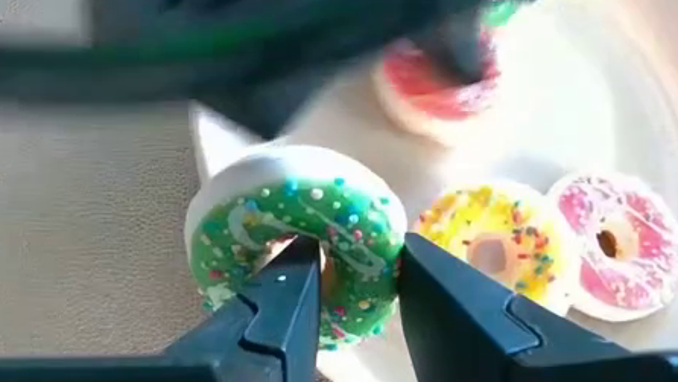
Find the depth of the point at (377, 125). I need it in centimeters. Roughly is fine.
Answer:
18
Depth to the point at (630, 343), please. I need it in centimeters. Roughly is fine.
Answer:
17
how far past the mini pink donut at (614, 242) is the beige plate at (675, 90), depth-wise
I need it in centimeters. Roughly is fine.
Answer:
3
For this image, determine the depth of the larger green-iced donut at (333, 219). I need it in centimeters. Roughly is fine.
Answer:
9
